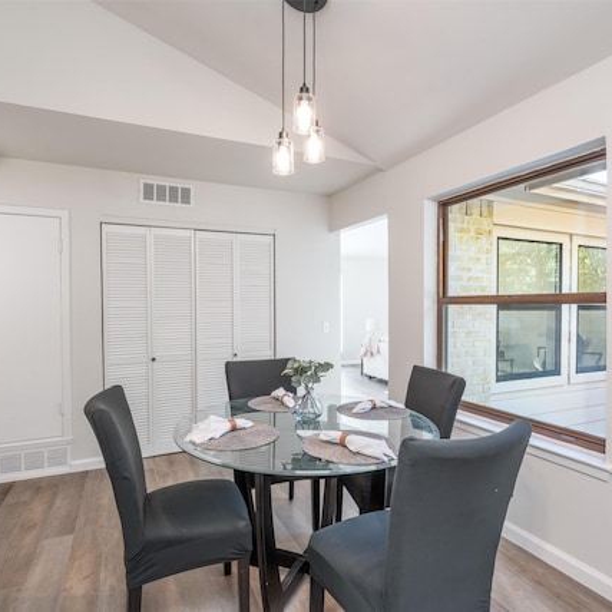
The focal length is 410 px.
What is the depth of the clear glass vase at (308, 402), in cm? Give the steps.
Edge pixels: (308, 383), (308, 422)
Actual size ≈ 21.0 cm
Apparent size = 422 − 383 = 39 px
Distance from the camera = focal length × actual size ÷ apparent size = 410 × 21.0 ÷ 39 = 220.8 cm
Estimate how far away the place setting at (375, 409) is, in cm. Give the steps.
Edge pixels: (336, 410), (408, 410)
Actual size ≈ 39.3 cm
Apparent size = 408 − 336 = 72 px
Distance from the camera = focal length × actual size ÷ apparent size = 410 × 39.3 ÷ 72 = 223.8 cm
